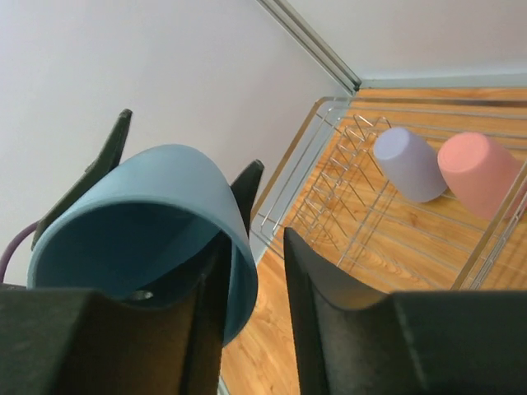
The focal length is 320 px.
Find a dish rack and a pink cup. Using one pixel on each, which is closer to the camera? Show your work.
Dish rack: at (394, 243), depth ≈ 50.4 cm
Pink cup: at (480, 170), depth ≈ 32.4 cm
Comparison: 32.4 < 50.4
Closer: pink cup
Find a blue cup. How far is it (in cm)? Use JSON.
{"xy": [123, 224], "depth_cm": 15.4}
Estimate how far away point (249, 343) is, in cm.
65.0
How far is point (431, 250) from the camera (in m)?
0.453
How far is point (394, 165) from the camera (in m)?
0.416
